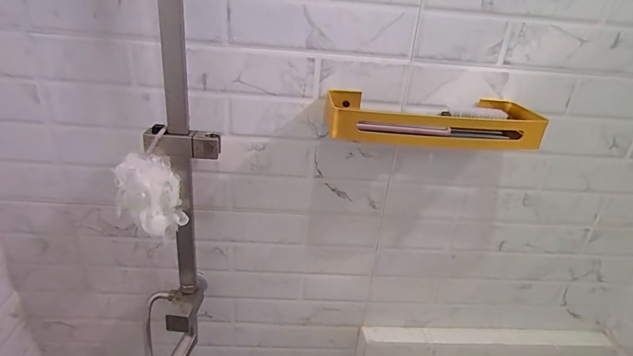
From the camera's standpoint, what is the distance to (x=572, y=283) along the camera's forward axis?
31.41 inches

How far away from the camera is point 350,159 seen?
0.65 metres

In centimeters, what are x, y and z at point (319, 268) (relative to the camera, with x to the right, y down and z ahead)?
(0.6, 19.3, 76.1)

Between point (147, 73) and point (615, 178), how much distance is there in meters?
0.86

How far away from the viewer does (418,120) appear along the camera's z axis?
0.54 meters

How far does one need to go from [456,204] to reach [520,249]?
19.1 centimetres

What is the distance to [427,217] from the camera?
706mm

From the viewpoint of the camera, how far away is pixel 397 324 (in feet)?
2.70

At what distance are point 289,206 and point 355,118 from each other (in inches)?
9.99

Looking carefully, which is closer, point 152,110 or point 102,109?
point 152,110

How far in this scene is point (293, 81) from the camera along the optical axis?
1.931ft

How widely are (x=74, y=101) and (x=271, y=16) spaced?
380 millimetres

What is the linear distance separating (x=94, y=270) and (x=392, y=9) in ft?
2.46

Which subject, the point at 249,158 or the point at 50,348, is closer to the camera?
the point at 249,158

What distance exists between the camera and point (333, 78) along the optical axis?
23.23 inches

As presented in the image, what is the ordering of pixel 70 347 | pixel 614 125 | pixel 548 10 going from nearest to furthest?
1. pixel 548 10
2. pixel 614 125
3. pixel 70 347

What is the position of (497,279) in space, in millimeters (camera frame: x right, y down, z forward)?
(396, 223, 784)

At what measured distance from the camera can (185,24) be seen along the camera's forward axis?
0.51 meters

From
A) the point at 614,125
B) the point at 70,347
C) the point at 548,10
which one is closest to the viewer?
the point at 548,10

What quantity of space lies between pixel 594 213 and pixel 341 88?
573 millimetres

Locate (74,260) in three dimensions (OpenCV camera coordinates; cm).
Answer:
(-48.8, 16.7, 71.9)

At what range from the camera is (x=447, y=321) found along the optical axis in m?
0.82

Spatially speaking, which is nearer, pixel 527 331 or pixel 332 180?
pixel 332 180
